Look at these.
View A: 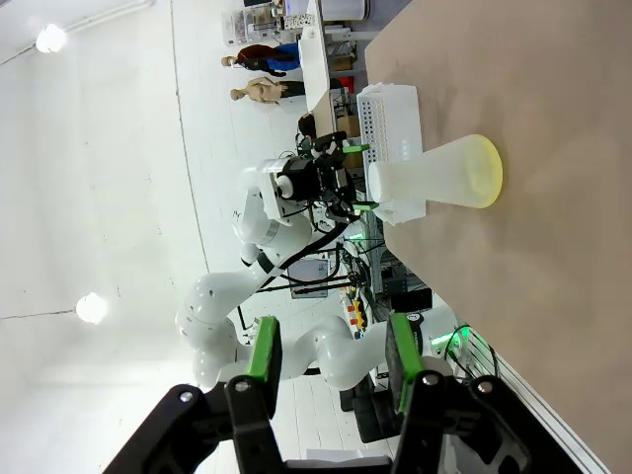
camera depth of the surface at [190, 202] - 4.33 meters.
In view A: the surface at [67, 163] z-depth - 3.91 meters.
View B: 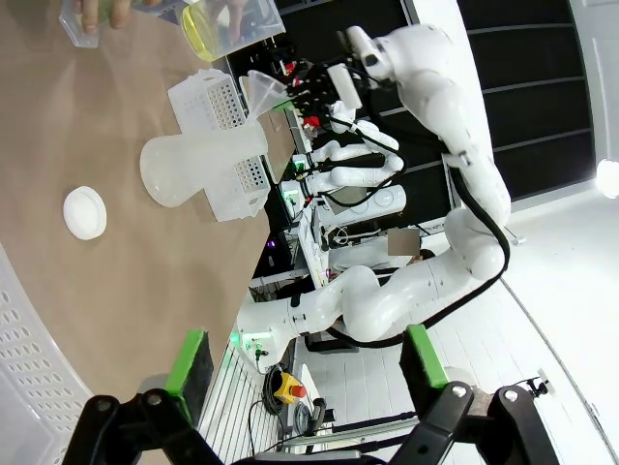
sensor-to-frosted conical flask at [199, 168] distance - 0.43 meters.
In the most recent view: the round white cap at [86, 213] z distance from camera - 0.30 meters.
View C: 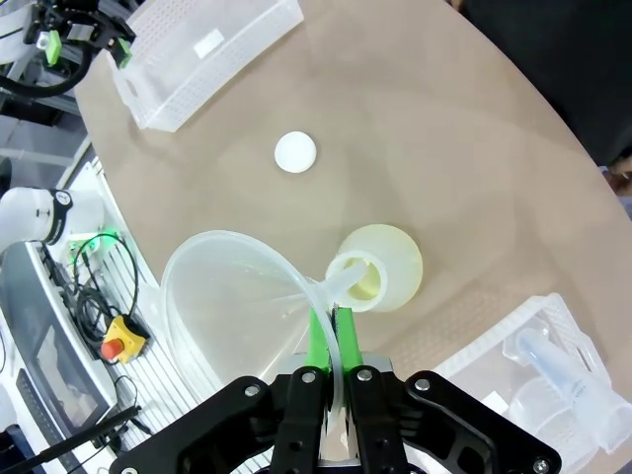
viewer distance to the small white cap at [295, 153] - 0.45 meters.
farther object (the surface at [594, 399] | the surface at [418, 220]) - The surface at [418, 220].
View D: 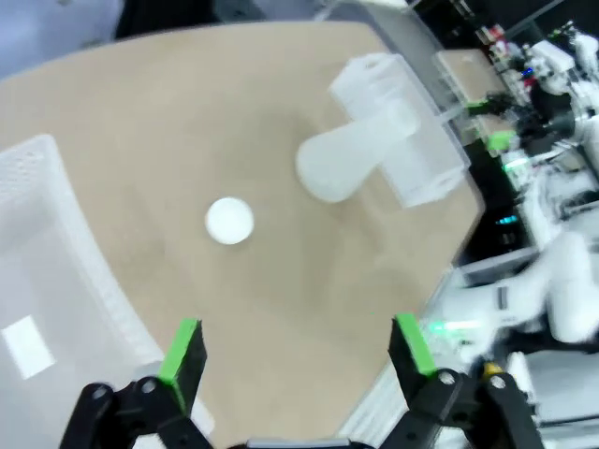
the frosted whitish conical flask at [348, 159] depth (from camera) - 0.43 meters.
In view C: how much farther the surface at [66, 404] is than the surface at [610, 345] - 0.39 meters.
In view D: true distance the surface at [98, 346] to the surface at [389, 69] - 0.73 meters.
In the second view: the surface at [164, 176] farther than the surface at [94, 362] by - 0.16 meters.
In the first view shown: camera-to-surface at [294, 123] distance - 4.26 meters.
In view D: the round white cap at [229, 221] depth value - 0.38 meters.
